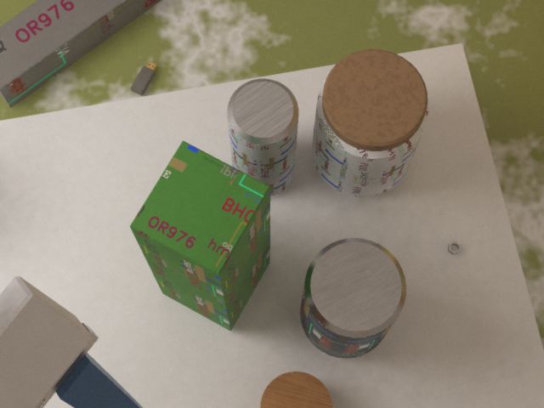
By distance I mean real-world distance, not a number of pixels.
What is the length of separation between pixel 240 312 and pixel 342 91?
0.201 m

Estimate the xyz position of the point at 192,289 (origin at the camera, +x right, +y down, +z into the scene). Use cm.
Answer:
(-5.8, 6.2, 72.1)

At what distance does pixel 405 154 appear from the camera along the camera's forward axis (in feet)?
2.508

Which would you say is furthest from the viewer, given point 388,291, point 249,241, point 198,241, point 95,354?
point 95,354

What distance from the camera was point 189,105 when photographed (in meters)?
0.873

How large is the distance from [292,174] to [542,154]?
0.723 ft

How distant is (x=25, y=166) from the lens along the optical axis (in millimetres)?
856

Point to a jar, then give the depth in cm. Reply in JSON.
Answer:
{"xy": [369, 121], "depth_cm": 73.8}

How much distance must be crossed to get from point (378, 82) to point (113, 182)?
252mm

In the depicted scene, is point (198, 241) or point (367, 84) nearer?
point (198, 241)

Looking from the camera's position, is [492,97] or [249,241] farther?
[492,97]

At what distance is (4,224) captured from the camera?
840 millimetres

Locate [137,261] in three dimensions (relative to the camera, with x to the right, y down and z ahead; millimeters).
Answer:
(-113, 48, 831)

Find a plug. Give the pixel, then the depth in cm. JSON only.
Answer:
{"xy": [144, 78], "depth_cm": 87.3}

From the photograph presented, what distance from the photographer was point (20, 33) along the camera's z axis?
2.787ft

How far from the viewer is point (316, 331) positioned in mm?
749

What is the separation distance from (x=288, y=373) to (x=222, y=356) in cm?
6.6

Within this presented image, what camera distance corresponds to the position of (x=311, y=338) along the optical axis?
0.792m

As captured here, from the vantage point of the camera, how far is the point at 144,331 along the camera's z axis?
0.814 meters
